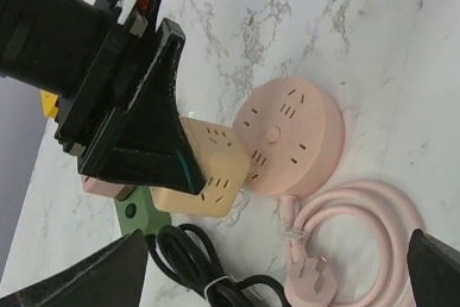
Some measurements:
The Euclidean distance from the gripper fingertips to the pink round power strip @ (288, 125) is 23 centimeters.
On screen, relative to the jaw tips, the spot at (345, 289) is lower.
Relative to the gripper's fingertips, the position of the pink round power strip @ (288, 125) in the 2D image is higher.
